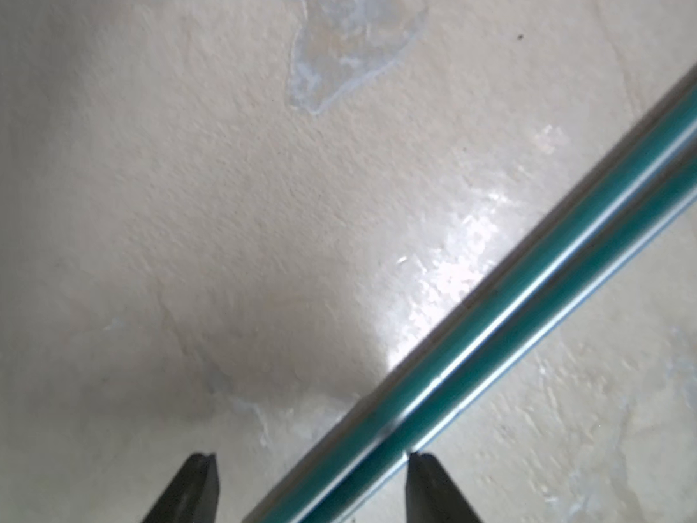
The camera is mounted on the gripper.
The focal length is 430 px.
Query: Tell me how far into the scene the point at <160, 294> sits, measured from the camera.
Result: around 3.6 inches
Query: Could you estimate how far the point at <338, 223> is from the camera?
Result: around 3.7 inches
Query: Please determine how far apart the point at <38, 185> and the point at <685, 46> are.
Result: around 5.5 inches
